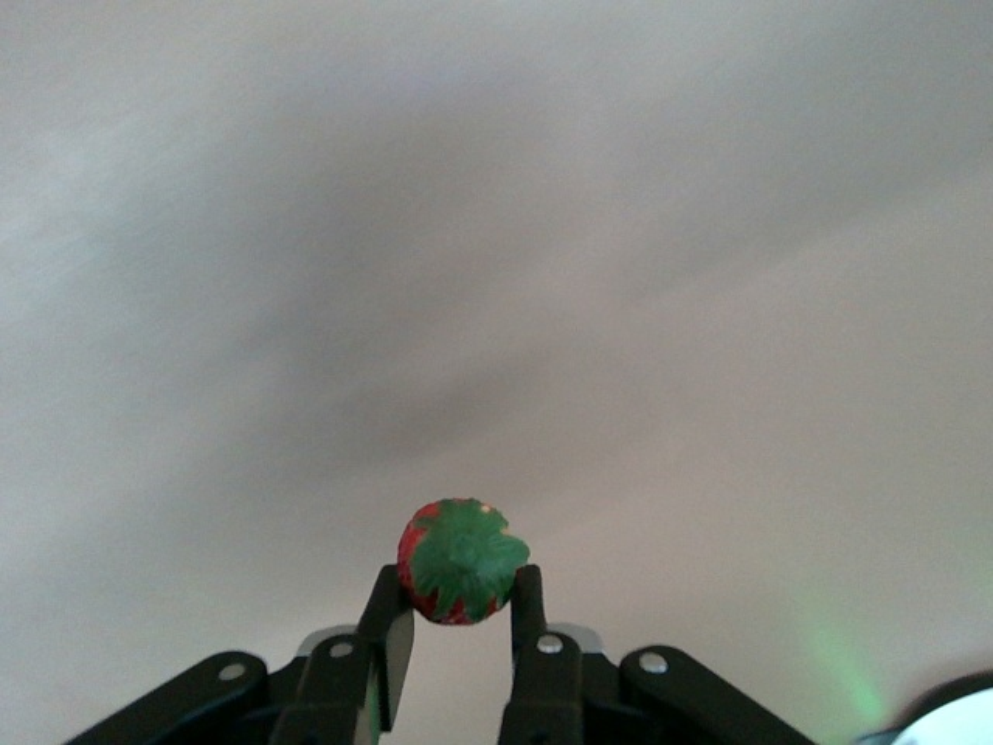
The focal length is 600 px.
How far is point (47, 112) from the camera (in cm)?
21.2
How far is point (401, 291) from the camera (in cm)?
25.4
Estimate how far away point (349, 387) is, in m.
0.279
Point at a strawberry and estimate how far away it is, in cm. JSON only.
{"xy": [460, 559], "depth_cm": 13.8}
